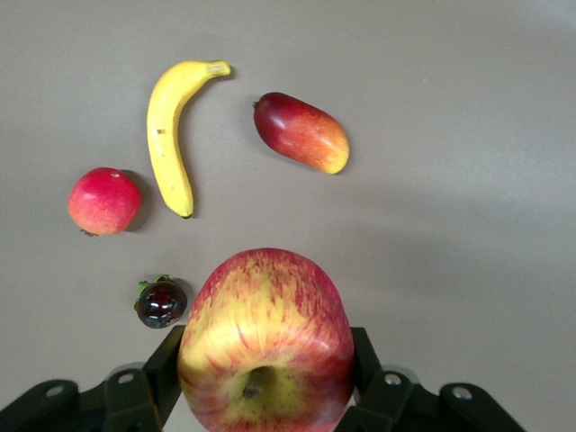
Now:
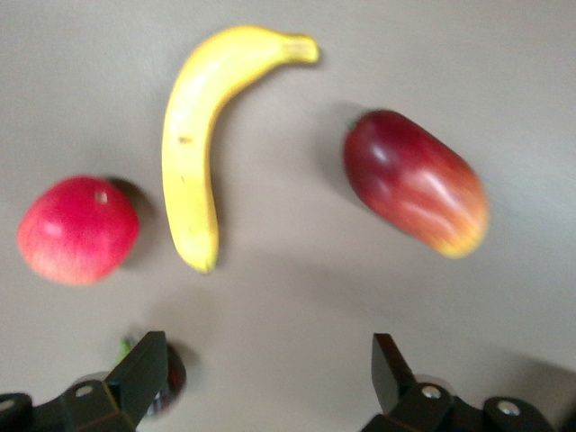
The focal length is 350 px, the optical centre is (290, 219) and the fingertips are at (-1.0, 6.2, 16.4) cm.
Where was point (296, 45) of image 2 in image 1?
[216, 66]
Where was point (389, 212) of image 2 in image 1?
[289, 153]
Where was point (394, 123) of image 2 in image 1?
[278, 98]
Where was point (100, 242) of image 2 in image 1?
[118, 202]
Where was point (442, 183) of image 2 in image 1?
[311, 128]
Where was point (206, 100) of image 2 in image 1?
[169, 106]
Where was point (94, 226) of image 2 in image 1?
[113, 192]
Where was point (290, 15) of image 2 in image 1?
[211, 51]
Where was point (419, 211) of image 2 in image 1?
[304, 148]
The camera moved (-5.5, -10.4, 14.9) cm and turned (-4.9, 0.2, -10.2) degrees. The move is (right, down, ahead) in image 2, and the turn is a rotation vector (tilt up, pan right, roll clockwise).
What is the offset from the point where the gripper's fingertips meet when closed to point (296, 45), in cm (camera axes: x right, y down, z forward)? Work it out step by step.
Match in image 1: (216, 66)
Lens distortion: small
Corrected for the turn = (216, 66) rotated by (4.9, -0.2, 10.2) degrees = (244, 17)
Parallax in x = 244 - 296 = -52 px
Pixels from centre = 244 - 290 = -46 px
Depth = (focal length * move right - pixels from centre * move ahead) / parallax = (350 * (-5.5) - (-46) * 14.9) / (-52) = (-1925 - (-685.4)) / (-52) = -1239.6 / (-52) = 23.8 cm
Right of the camera: about 0.4 cm
Down from the camera: about -12.0 cm
Offset = (right, down, depth) - fingertips = (0.4, -12.0, 23.8) - (-1.0, 6.2, 16.4) = (1.4, -18.2, 7.4) cm
Would closing now pinch that exact spot? no
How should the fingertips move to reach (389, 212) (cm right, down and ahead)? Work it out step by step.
Match in image 1: (289, 153)
Lens distortion: small
Corrected for the turn = (289, 153) rotated by (4.9, -0.2, 10.2) degrees = (302, 122)
Parallax in y = 122 - 212 = -90 px
Pixels from centre = 122 - 219 = -97 px
Depth = (focal length * move down - pixels from centre * move ahead) / parallax = (350 * (-10.4) - (-97) * 14.9) / (-90) = (-3640 - (-1445.3)) / (-90) = -2194.7 / (-90) = 24.4 cm
Right of the camera = (x - centre x) * depth / focal length = (389 - 290) * 24.4 / 350 = 6.9 cm
Down from the camera = (y - centre y) * depth / focal length = (212 - 219) * 24.4 / 350 = -0.5 cm
Offset = (right, down, depth) - fingertips = (6.9, -0.5, 24.4) - (-1.0, 6.2, 16.4) = (7.9, -6.7, 8.0) cm
Would closing now pinch that exact spot? no
